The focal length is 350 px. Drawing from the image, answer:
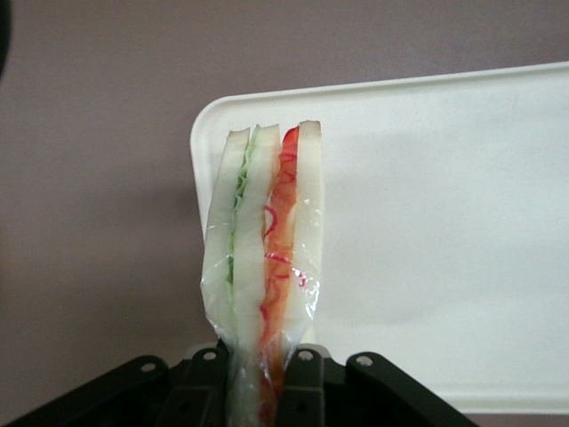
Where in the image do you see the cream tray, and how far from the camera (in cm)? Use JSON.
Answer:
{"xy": [444, 222], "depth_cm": 26.1}

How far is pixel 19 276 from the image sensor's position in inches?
12.31

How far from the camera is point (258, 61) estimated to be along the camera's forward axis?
24.9 centimetres

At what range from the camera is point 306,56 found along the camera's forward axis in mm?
245

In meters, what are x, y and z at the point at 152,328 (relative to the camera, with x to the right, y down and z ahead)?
(-0.122, 0.100, 0.311)

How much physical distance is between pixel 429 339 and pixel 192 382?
239mm

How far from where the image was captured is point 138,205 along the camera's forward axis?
285mm

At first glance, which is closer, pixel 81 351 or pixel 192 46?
pixel 192 46

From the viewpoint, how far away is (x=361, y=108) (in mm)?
248

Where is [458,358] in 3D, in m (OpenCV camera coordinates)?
(0.142, 0.117, 0.284)

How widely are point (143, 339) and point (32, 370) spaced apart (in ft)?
0.411

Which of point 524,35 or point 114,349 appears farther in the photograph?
point 114,349

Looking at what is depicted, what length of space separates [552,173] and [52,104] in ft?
1.256

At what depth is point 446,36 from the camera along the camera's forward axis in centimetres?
23.3

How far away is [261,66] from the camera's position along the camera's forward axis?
250 millimetres

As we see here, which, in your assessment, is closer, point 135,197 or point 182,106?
point 182,106

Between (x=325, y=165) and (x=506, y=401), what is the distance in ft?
0.819

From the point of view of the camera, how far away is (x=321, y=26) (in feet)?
0.786
